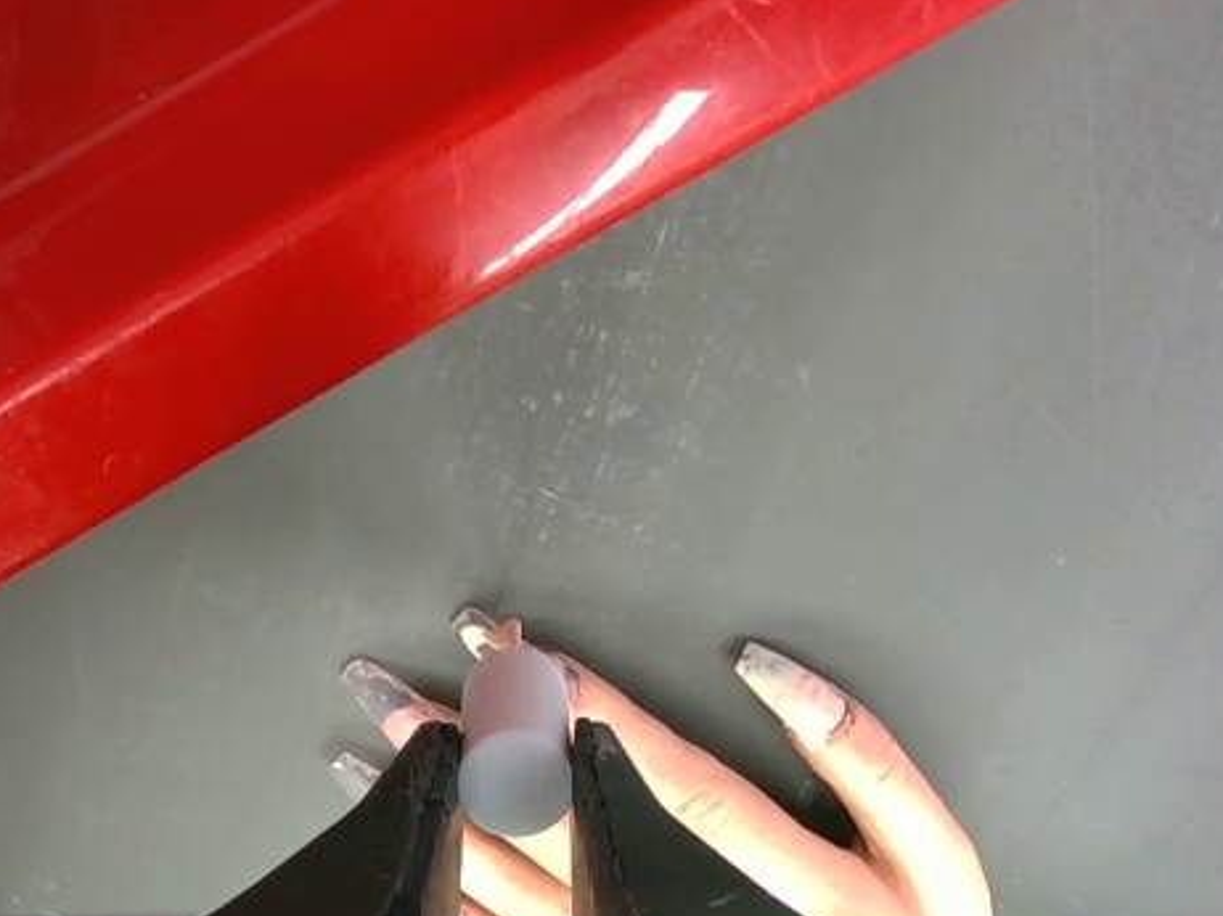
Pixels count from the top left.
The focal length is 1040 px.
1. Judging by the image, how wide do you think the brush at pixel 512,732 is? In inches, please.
Around 0.5 inches across.
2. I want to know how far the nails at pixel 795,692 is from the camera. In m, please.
Estimated at 0.204 metres.
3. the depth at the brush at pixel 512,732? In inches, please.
About 5.2 inches from the camera.
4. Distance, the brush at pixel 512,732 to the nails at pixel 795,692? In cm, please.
Around 9.1 centimetres, point to point.
